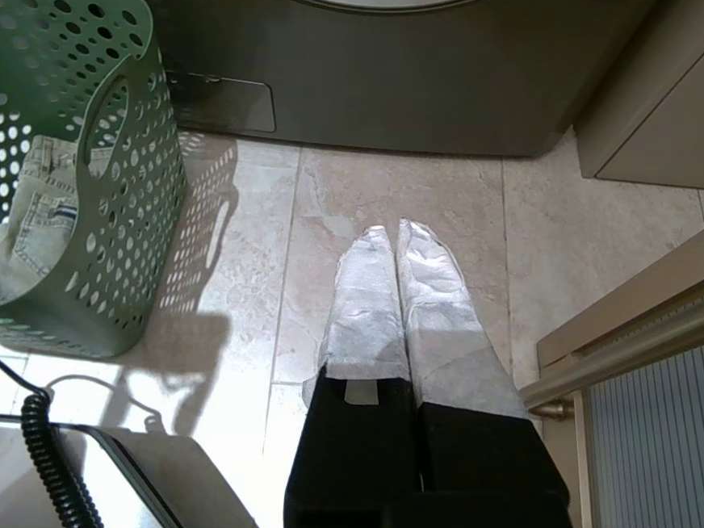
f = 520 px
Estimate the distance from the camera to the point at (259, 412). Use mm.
679 mm.
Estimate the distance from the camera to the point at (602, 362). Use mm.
434 mm.
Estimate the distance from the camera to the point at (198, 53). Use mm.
664 mm.
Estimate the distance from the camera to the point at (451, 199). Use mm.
818 mm.
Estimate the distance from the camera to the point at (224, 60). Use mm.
671 mm.
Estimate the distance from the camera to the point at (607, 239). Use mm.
805 mm.
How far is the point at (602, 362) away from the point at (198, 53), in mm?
587 mm.
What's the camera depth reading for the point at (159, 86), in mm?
575 mm.
